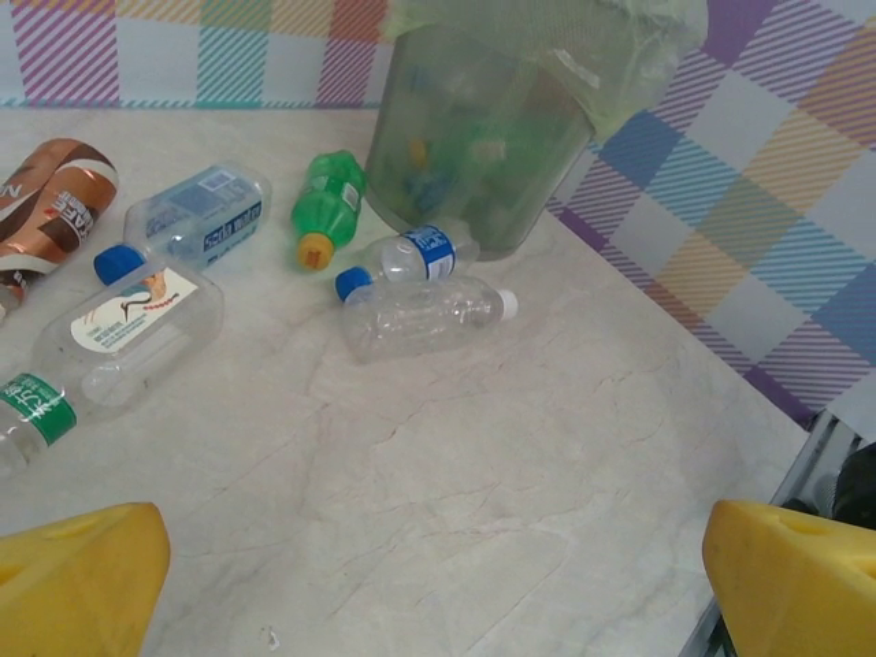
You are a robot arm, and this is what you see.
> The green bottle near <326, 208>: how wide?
Approximately 56 millimeters.
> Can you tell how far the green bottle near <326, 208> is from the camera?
Approximately 478 millimeters.
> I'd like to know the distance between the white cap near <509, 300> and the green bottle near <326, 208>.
Approximately 186 millimeters.
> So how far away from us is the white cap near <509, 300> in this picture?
Approximately 499 millimeters.
